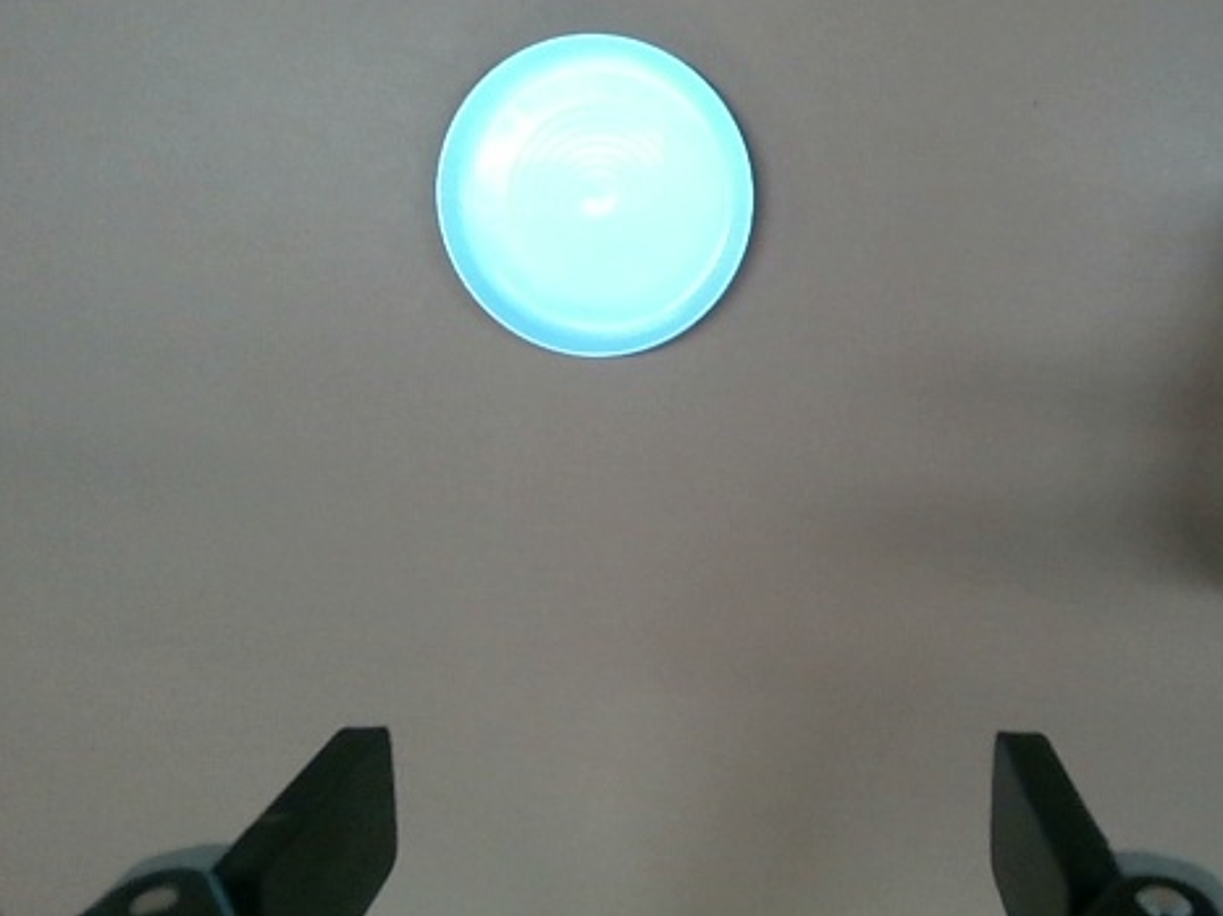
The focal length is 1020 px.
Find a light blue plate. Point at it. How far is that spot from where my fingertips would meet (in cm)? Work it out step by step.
Where the fingertips would meet: pixel (692, 789), depth ≈ 16.4 cm
Light blue plate: pixel (594, 158), depth ≈ 59.7 cm
Ahead = object depth − fingertip depth = 59.7 − 16.4 = 43.3 cm
Right of the fingertips ≈ -8.5 cm
Down from the fingertips ≈ -20.7 cm
Distance = √(ahead² + right² + down²) = √(43.3² + (-8.5)² + (-20.7)²) = 48.7 cm
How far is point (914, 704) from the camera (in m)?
0.666
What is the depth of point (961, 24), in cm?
59.3
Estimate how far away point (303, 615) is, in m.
0.656
